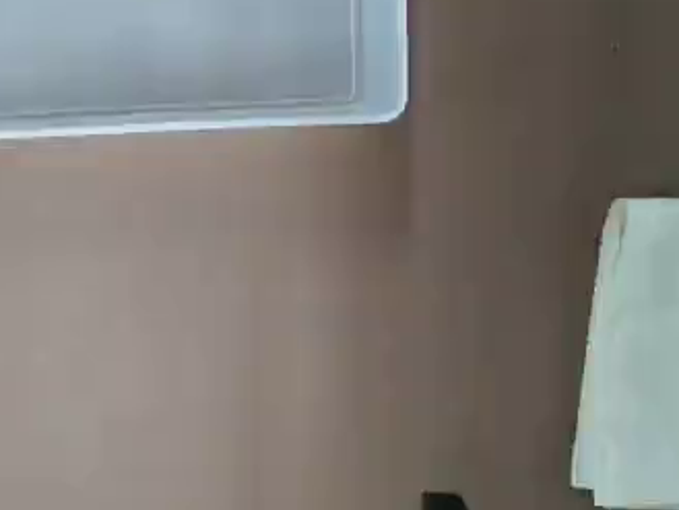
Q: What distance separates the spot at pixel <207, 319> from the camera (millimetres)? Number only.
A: 571
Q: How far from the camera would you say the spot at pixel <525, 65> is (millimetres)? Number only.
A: 571
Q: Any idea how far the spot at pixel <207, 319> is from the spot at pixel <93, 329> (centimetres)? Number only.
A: 8.3
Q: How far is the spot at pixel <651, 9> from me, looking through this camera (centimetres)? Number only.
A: 57.6
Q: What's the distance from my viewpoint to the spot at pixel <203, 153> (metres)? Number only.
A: 0.553
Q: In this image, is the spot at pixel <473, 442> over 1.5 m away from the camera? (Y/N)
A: N
